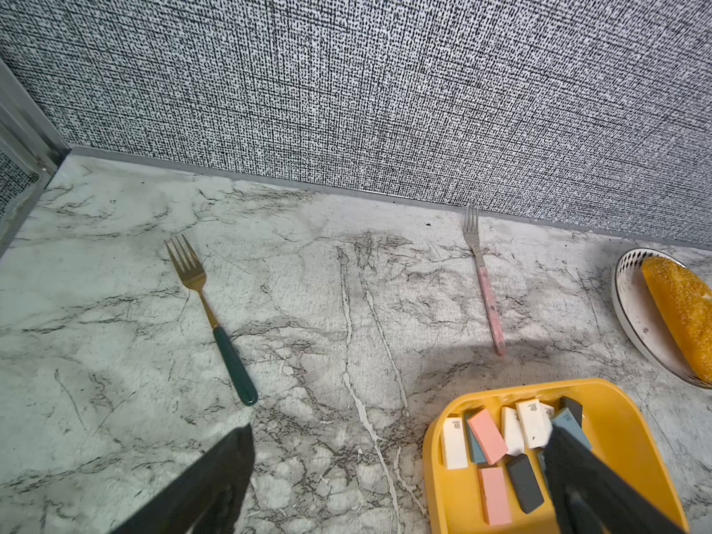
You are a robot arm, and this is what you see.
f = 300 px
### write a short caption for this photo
a marbled tabletop set with cutlery, a tub of small blocks and a bowl of bread.

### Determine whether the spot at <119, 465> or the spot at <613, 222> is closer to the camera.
spot at <119, 465>

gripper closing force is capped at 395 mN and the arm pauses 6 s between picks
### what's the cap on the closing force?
395 mN

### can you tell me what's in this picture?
a gripper's dark fingers reach over a white and grey marbled surface with two forks, a yellow tub of small blocks and a bread-like item in a bowl, in front of a grey textured panel.

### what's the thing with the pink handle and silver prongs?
it's a fork.

